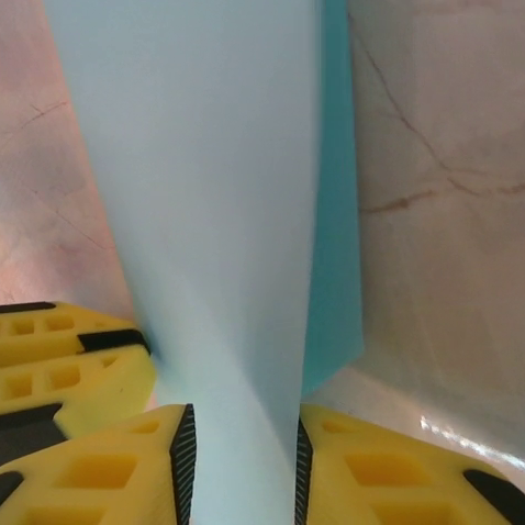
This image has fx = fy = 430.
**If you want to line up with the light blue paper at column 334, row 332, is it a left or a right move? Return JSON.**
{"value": "right"}

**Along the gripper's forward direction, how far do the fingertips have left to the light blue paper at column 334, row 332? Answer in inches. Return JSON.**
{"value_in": 0.6}

